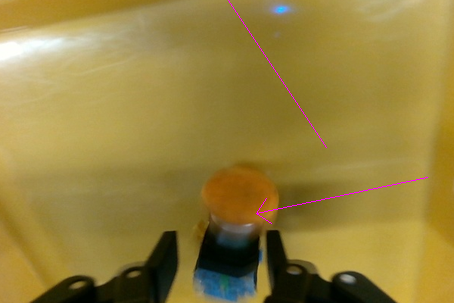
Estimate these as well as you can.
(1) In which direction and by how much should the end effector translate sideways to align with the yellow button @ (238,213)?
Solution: 0.010 meters right
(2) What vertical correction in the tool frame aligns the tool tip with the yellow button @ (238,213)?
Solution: 0.026 meters up
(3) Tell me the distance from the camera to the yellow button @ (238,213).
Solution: 0.141 meters
